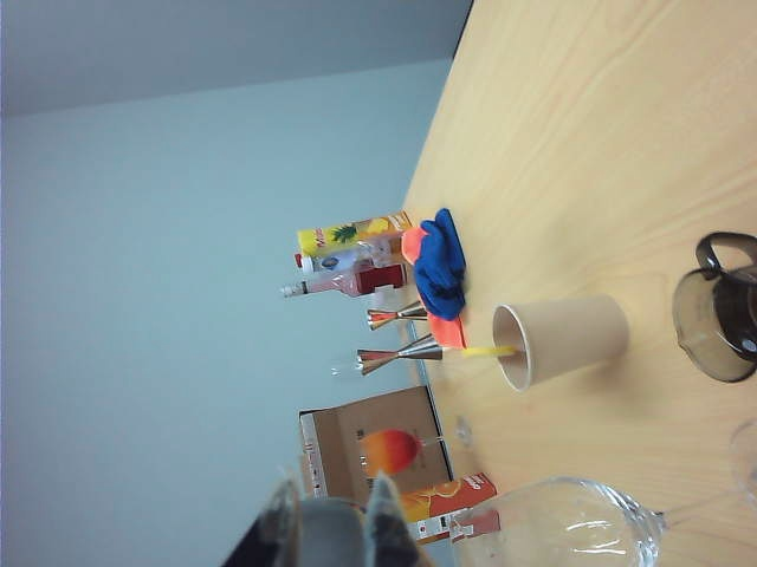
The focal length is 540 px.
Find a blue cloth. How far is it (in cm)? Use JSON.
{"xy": [440, 265], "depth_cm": 81.0}
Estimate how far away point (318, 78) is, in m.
2.54
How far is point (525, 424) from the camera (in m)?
0.71
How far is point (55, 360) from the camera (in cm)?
191.8
